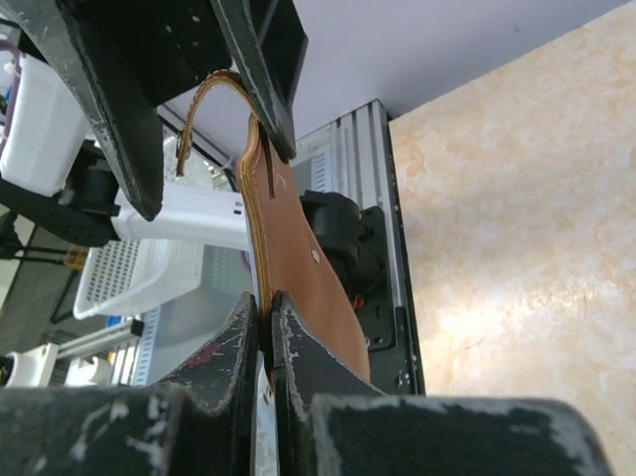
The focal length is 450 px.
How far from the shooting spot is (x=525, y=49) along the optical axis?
65.5 cm

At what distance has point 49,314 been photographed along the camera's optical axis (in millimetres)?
2950

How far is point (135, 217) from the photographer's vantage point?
45.1cm

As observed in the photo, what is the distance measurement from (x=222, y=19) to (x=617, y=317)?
0.425 m

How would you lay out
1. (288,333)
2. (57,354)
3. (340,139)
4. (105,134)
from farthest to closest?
1. (57,354)
2. (340,139)
3. (105,134)
4. (288,333)

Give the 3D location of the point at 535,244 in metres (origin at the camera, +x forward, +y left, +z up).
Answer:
(0.487, -0.224, -0.006)

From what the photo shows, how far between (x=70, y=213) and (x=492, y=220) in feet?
1.476

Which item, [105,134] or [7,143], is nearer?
[105,134]

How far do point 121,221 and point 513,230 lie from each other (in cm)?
41.8

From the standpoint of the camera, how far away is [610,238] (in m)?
0.448

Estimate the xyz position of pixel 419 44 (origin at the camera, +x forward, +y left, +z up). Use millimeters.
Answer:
(651, -142, 274)

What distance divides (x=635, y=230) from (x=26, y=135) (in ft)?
1.792

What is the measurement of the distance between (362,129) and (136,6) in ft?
1.906

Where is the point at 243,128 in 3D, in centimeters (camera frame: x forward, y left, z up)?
(77.8, 13.0, 19.1)

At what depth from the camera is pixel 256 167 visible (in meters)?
0.133

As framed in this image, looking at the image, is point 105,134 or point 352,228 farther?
point 352,228

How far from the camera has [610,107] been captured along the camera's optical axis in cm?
50.9

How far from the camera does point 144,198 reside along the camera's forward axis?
0.142 metres

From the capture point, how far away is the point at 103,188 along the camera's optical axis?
443 mm

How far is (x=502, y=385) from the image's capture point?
0.442 metres

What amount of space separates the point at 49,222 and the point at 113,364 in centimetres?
48.3

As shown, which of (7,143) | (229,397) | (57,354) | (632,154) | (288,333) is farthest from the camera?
(57,354)
